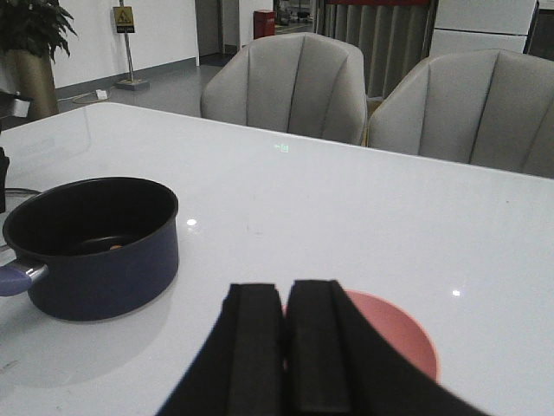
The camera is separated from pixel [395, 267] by 52.3 centimetres.
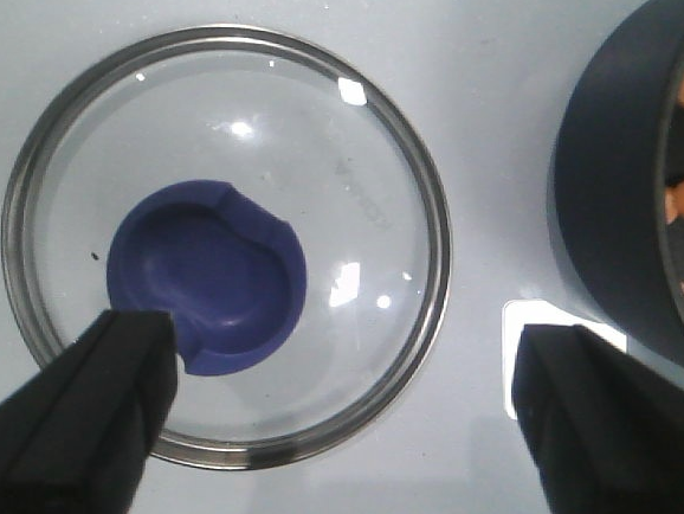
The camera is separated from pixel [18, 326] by 23.4 centimetres.
